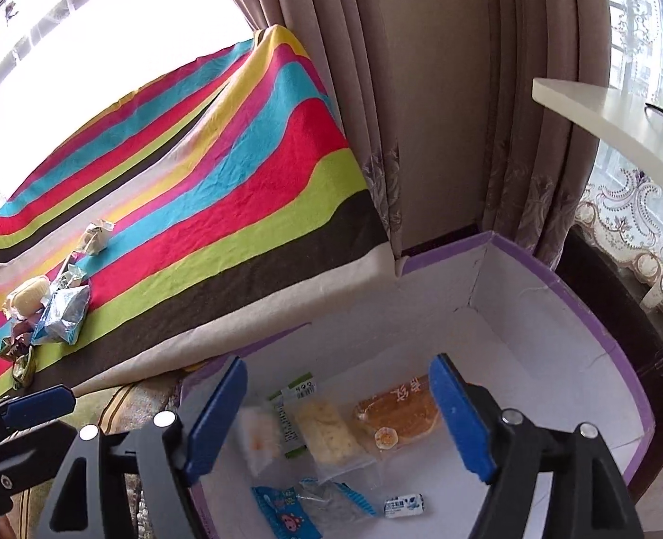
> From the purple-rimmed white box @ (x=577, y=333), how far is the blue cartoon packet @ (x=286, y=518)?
About 295 mm
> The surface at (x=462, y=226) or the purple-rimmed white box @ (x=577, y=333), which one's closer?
The purple-rimmed white box @ (x=577, y=333)
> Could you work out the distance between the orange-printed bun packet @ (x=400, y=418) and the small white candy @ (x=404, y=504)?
About 85 mm
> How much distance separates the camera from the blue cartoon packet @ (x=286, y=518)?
About 179 mm
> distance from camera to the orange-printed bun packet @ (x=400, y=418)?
About 214 mm
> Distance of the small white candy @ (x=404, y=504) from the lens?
About 187 mm
